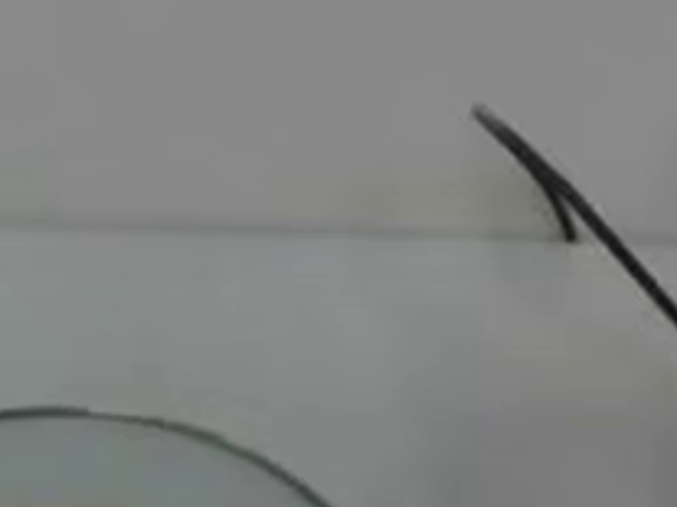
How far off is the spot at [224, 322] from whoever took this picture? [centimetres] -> 57.8 cm.
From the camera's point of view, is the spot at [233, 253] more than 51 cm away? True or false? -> True.
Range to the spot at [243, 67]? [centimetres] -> 61.3 cm.
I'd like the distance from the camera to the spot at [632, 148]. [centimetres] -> 66.2 cm.
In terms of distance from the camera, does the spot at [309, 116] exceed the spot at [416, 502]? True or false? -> True.
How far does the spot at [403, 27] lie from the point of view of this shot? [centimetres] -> 61.0 cm.
